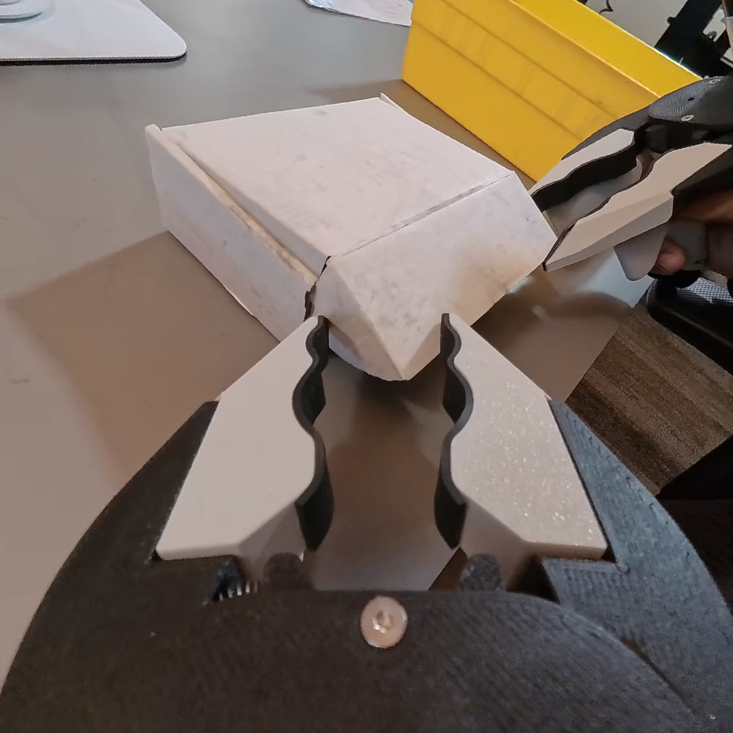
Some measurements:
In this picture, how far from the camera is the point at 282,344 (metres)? 0.116 metres
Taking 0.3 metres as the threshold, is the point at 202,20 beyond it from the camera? Yes
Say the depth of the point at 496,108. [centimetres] 35.7 centimetres
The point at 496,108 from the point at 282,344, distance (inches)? 14.7 inches
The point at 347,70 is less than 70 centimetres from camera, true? Yes
